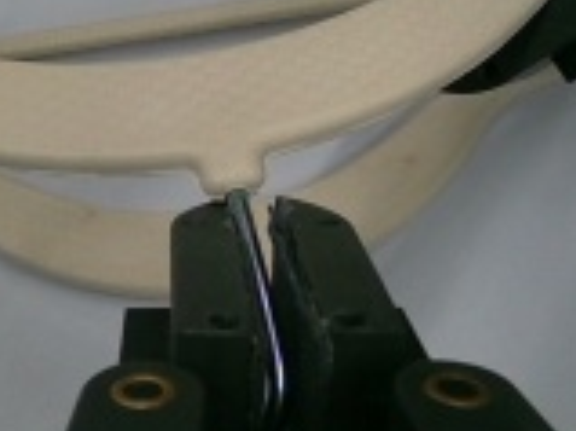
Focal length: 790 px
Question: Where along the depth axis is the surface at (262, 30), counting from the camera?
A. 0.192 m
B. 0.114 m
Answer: A

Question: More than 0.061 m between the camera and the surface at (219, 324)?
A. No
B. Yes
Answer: B

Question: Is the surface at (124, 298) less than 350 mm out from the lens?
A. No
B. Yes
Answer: B

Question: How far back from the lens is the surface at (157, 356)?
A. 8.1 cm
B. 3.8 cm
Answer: A

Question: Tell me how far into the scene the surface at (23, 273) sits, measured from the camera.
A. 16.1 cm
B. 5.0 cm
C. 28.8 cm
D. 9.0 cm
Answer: A

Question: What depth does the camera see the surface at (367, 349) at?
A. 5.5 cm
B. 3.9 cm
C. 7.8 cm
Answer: C

